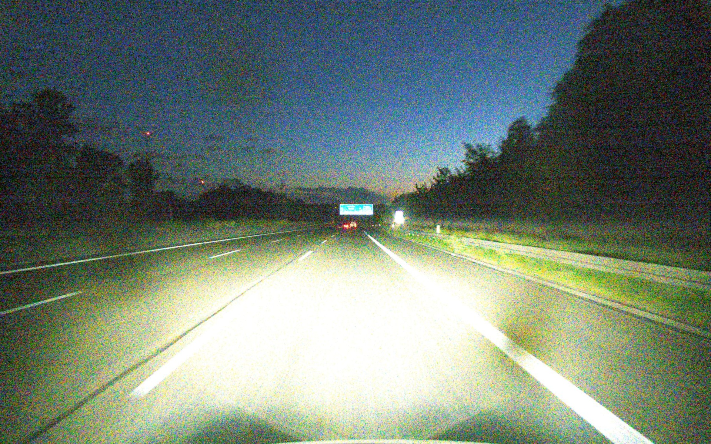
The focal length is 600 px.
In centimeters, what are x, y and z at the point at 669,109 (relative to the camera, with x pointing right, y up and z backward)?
(806, 271, -1562)

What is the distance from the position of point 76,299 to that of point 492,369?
8.06 metres

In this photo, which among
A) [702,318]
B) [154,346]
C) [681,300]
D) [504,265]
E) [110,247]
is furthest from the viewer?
[110,247]

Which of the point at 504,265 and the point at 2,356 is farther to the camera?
the point at 504,265

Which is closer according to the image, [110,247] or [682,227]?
[682,227]

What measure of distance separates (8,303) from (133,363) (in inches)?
211

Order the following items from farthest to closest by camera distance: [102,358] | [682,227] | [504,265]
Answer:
1. [504,265]
2. [682,227]
3. [102,358]

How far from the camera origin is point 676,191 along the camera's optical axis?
15.3 metres

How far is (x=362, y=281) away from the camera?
15.2 m

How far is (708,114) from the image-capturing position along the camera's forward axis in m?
13.9

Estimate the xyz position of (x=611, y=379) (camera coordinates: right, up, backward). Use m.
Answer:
(2.46, -1.51, -5.89)

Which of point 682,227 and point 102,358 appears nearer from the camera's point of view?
point 102,358

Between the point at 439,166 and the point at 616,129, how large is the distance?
4183cm

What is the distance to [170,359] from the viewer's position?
21.0 ft

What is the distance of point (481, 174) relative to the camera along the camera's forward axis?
37.9 meters

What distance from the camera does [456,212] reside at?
46726mm

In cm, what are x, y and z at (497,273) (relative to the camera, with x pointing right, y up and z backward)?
(406, -159, -1787)

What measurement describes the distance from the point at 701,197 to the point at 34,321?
14064mm

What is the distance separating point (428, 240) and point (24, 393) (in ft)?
117

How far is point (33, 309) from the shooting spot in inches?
380

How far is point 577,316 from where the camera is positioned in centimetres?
993

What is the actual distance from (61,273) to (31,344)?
9.71 m

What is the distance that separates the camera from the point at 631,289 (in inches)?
457
